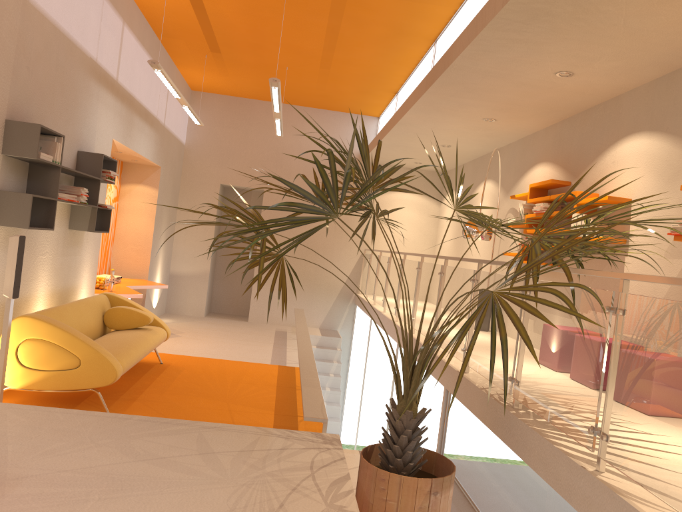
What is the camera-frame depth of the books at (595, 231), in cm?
542.0
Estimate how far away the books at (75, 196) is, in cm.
547.3
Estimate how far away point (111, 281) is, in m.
7.372
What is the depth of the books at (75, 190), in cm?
547.1
